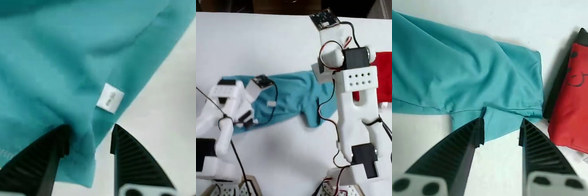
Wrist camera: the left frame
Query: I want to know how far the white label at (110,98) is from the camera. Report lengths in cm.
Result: 12.9 centimetres
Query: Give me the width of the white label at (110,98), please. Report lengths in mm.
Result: 14 millimetres
